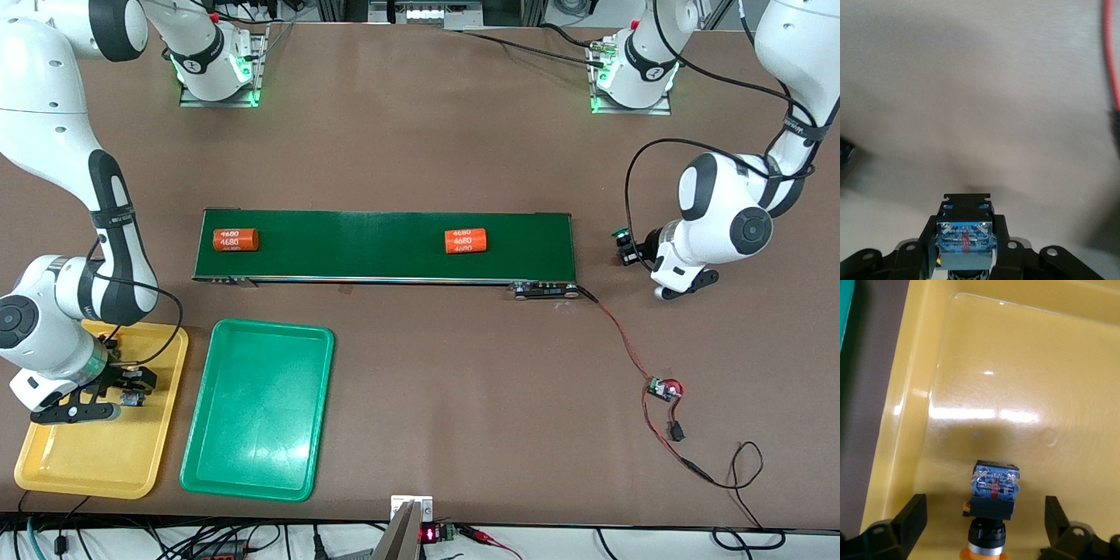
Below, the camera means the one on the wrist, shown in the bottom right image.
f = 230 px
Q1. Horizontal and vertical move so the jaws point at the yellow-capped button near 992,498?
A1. 0.3 centimeters to the right and 0.1 centimeters up, roughly.

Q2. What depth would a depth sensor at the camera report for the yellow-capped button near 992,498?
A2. About 16.8 centimeters from the camera.

